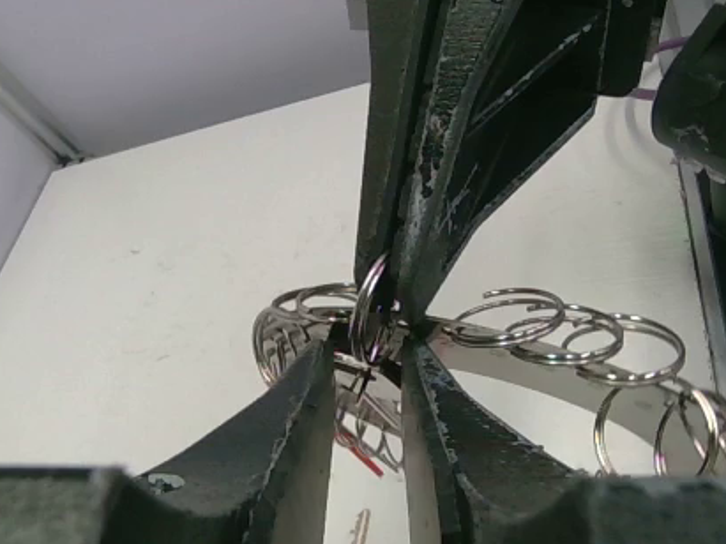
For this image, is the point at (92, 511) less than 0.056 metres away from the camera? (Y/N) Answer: Y.
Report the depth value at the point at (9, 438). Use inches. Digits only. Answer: 23.8
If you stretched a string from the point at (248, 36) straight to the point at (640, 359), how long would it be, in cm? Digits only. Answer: 52.7
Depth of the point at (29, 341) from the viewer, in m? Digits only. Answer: 0.673
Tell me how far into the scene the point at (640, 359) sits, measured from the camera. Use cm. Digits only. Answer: 41.0
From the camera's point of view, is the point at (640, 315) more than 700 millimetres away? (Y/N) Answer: N.
